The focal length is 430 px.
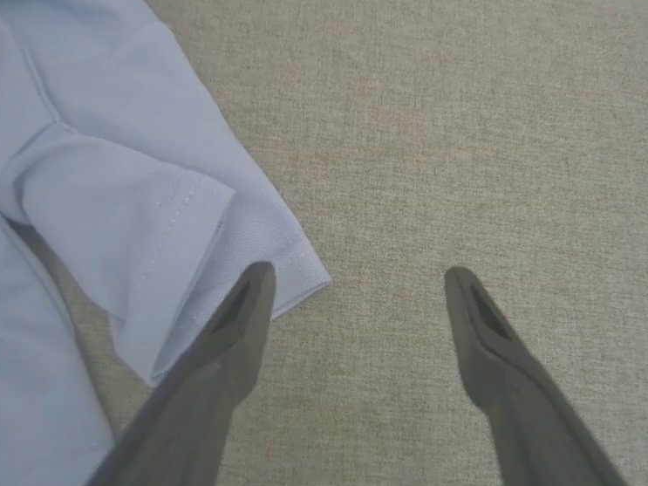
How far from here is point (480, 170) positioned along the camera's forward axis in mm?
176

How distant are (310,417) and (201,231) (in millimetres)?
73

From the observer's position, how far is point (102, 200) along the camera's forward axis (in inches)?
5.62

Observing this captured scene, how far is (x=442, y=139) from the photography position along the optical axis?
0.588ft

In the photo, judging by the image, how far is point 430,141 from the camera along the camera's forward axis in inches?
7.03

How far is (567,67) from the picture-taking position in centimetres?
19.5

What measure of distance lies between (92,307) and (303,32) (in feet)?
0.47

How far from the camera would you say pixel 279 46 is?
190 mm

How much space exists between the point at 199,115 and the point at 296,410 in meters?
0.11

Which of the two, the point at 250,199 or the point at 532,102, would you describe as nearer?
the point at 250,199

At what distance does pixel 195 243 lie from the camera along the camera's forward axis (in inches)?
5.36

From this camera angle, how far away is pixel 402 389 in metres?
0.15

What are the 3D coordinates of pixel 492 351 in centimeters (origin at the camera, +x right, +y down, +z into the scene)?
(3.2, 2.1, 8.1)

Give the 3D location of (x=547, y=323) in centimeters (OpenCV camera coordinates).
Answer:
(8.7, 3.1, 16.2)

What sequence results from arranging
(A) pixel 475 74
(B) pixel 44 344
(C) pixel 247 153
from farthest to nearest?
(A) pixel 475 74 → (C) pixel 247 153 → (B) pixel 44 344

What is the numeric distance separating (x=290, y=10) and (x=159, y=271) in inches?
5.37

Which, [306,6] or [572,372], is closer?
[572,372]

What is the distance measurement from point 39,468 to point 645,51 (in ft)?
1.01

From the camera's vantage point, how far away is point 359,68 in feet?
0.62

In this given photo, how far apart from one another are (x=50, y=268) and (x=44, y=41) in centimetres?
8.7

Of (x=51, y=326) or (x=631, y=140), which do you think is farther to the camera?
(x=631, y=140)

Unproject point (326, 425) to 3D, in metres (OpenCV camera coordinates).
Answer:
(0.001, 0.063, 0.148)

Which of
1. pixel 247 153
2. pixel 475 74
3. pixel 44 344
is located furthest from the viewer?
pixel 475 74
